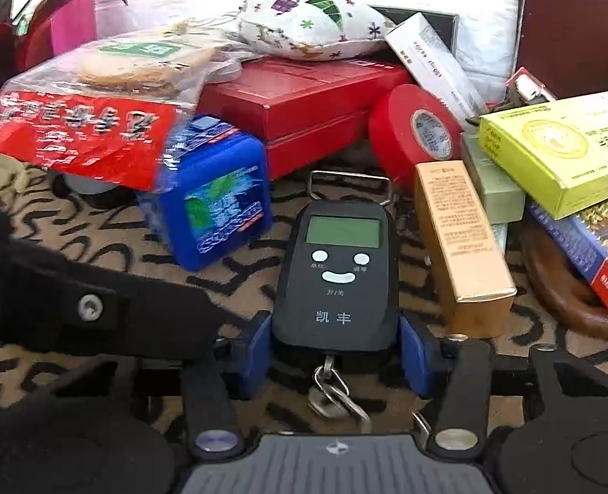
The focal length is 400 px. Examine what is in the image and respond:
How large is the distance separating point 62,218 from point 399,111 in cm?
22.9

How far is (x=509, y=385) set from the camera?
8.2cm

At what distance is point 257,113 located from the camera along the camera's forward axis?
0.193 m

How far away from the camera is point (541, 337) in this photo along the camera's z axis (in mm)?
153

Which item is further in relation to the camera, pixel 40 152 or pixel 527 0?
pixel 527 0

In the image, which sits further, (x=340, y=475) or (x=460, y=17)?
(x=460, y=17)

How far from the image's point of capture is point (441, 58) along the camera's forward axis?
0.869ft

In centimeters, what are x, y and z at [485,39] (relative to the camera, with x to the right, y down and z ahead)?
(16.0, -18.5, 30.4)

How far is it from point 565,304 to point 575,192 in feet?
0.164

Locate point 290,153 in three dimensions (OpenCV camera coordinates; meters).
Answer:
(-0.007, -0.049, 0.212)

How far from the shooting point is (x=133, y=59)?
6.67 inches

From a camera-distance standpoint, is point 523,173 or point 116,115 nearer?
point 116,115

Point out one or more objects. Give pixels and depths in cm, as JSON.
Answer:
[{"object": "black hand scale", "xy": [335, 277], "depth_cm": 14.1}]

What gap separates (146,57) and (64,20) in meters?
0.368

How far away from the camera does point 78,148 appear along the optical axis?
0.457 ft

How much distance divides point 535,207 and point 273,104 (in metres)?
0.143

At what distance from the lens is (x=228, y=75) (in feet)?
0.709

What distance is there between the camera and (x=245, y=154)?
0.182 meters
